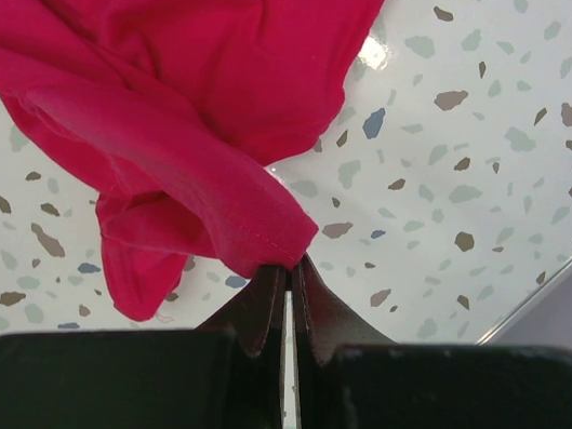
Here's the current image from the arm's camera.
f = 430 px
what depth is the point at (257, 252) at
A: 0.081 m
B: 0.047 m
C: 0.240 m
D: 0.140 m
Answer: D
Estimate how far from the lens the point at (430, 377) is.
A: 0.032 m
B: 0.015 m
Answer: A
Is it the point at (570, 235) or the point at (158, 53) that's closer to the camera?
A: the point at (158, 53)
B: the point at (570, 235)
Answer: A
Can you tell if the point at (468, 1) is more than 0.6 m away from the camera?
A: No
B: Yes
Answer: A
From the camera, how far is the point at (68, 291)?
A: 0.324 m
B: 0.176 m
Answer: A
